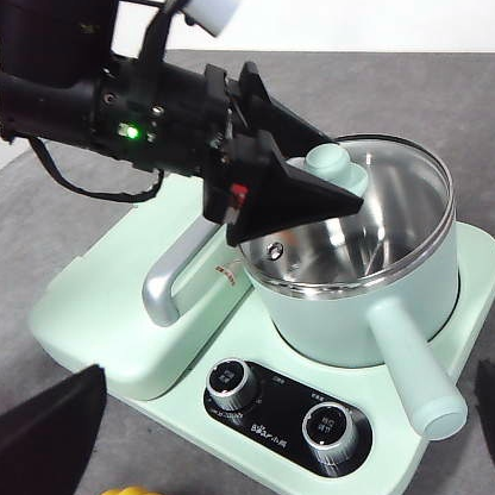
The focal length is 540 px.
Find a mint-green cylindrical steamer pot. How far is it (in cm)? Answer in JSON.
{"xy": [358, 288], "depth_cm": 32.9}
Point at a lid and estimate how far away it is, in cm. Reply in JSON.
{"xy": [414, 193], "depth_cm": 39.6}
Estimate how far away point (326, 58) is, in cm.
84.8
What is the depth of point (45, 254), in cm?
68.7
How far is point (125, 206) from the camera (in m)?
0.712
